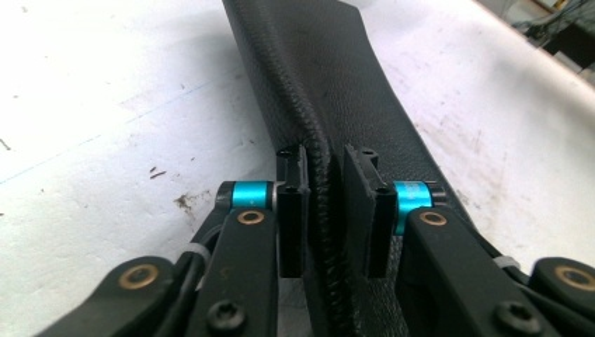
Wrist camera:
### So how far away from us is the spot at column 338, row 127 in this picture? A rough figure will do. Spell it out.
six inches

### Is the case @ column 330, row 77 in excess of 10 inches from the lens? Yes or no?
no

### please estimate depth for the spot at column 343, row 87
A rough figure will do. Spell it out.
seven inches

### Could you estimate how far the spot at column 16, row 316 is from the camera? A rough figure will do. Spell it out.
three inches

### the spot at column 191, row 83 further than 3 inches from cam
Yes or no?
yes

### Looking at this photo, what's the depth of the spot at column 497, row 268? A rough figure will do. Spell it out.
two inches

